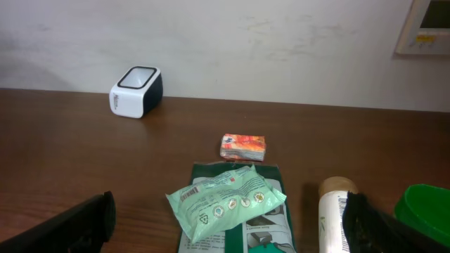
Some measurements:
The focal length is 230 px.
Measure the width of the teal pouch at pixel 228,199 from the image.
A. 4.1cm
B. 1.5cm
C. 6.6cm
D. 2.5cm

C

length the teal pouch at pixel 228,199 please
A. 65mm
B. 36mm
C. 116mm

C

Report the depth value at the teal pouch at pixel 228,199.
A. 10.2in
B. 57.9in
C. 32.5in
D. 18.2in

A

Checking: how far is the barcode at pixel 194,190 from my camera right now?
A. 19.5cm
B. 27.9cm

B

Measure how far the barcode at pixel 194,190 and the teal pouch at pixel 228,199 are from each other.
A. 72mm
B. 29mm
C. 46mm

C

